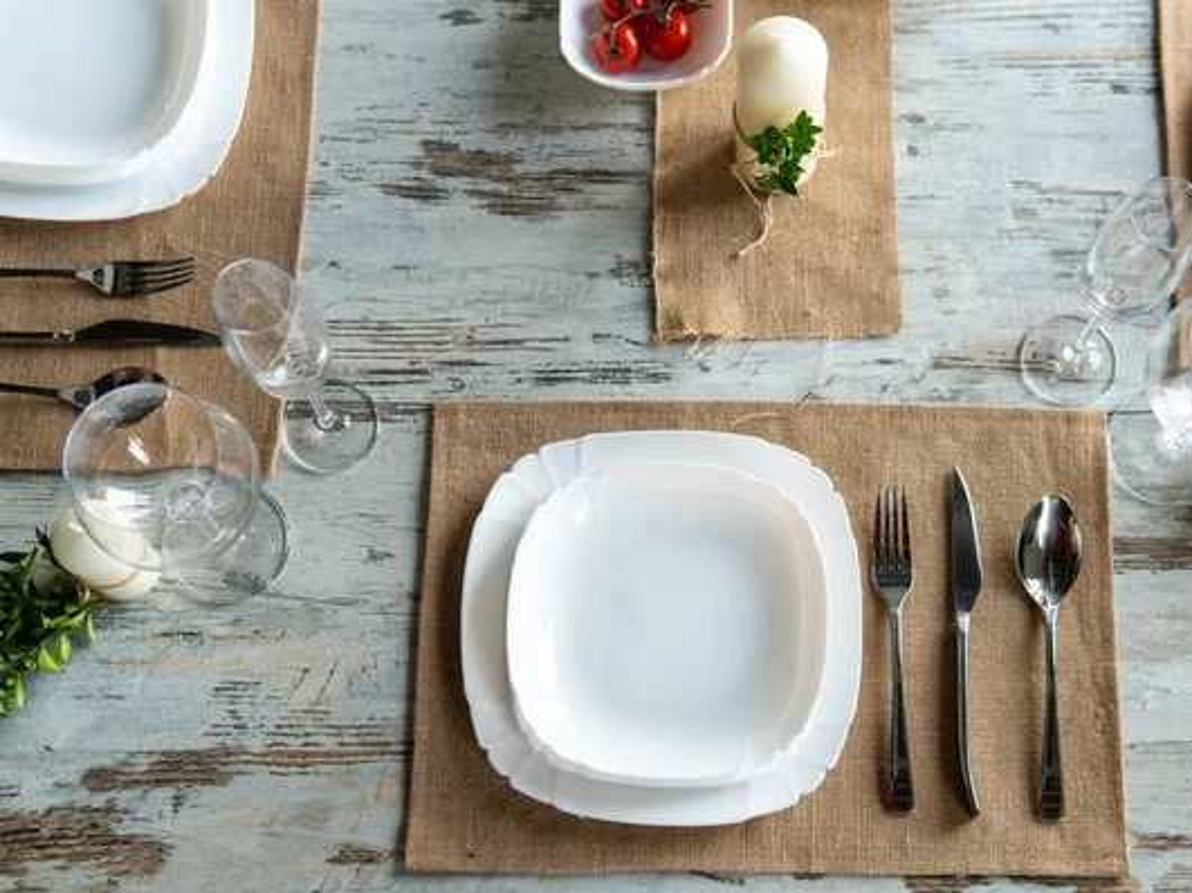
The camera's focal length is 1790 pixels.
What is the depth value of the white square plate seen at (x=497, y=593)?
Options: 221.0 centimeters | 108.7 centimeters
108.7 centimeters
Please estimate how far the silver fork seen at (x=894, y=600) lies from the spot at (x=1092, y=396).
Options: 34.2 centimeters | 110.1 centimeters | 61.4 centimeters | 19.1 centimeters
19.1 centimeters
Depth to the silver knife seen at (x=961, y=618), please.
Options: 109.1 centimeters | 255.6 centimeters | 167.0 centimeters
109.1 centimeters
depth of the white bowl seen at (x=667, y=627)
Options: 108.6 centimeters | 29.4 centimeters | 56.5 centimeters | 208.7 centimeters
108.6 centimeters
What distance is there between the burlap placemat seen at (x=851, y=793) and the silver spoon seen at (x=1049, y=591)?
Options: 17.3 centimeters | 34.3 centimeters | 135.0 centimeters | 68.1 centimeters
17.3 centimeters
Looking at this photo, what's the depth of the silver fork seen at (x=894, y=600)?
Options: 210.6 centimeters | 782.5 centimeters | 109.2 centimeters | 405.9 centimeters
109.2 centimeters
Could you estimate how far the burlap placemat seen at (x=851, y=793) is from the camera?
Options: 30.9 centimeters | 107.4 centimeters | 57.6 centimeters | 200.3 centimeters
107.4 centimeters
How far does the silver spoon seen at (x=1049, y=591) lie from the point of view of this shot?
Options: 202.1 centimeters | 109.6 centimeters
109.6 centimeters
